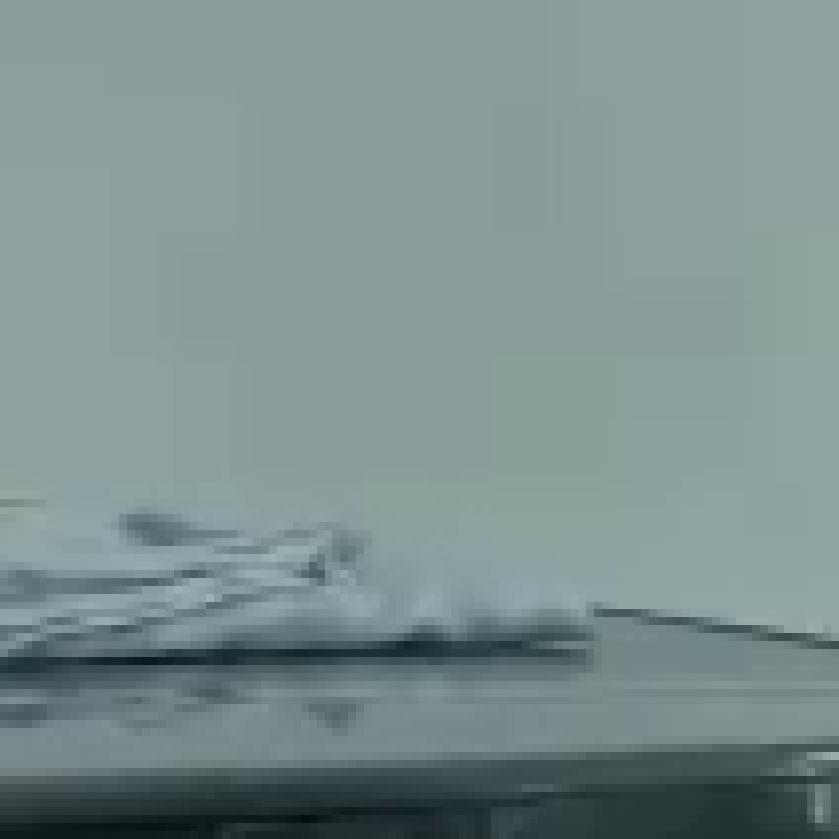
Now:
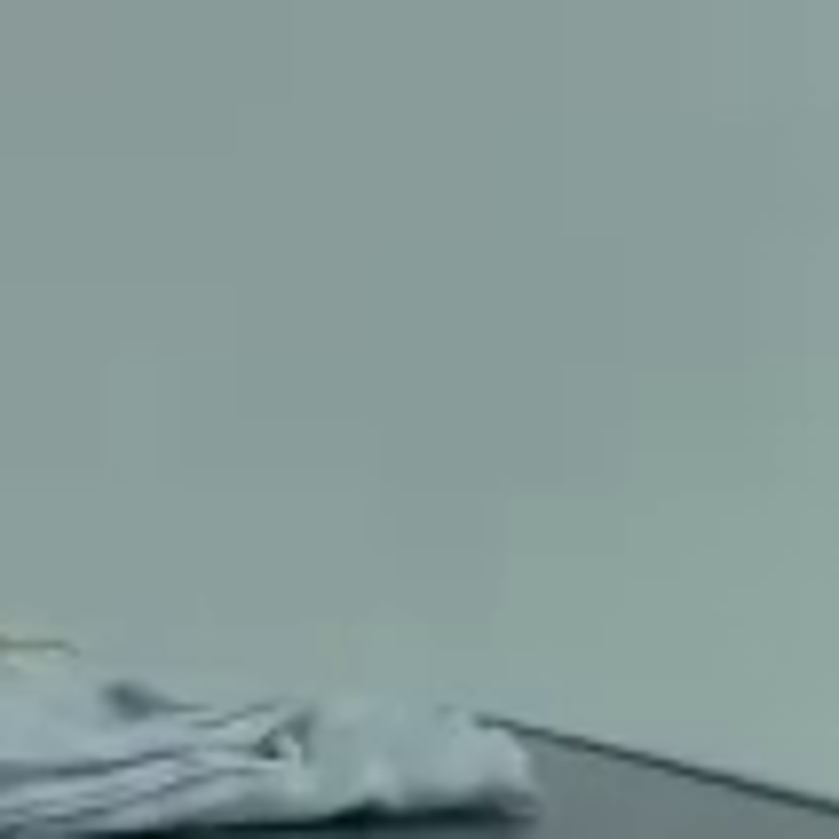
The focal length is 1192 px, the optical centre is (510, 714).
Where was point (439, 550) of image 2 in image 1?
[415, 439]
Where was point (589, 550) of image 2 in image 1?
[567, 441]
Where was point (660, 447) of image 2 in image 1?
[639, 337]
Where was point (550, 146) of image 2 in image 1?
[528, 27]
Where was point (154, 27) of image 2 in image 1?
out of view
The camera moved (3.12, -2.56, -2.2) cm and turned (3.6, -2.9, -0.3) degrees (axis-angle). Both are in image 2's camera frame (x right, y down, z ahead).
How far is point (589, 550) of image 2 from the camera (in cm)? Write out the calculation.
Match in image 1: (567, 441)
Lens distortion: small
With the camera's turn undone = (567, 441) rotated by (-3.6, 2.9, 0.3) degrees = (628, 518)
Disparity in x = 628 - 589 = 39 px
Pixels from centre = 628 - 510 = 118 px
Depth = (focal length * move right - pixels from centre * move ahead) / disparity = (1192 * 3.12 - 118 * (-2.2)) / 39 = (3719.04 - (-259.6)) / 39 = 3978.64 / 39 = 102.0 cm
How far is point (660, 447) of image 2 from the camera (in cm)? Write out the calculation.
Match in image 1: (639, 337)
Lens distortion: too large to triangulate
Estimated depth: about 103.1 cm
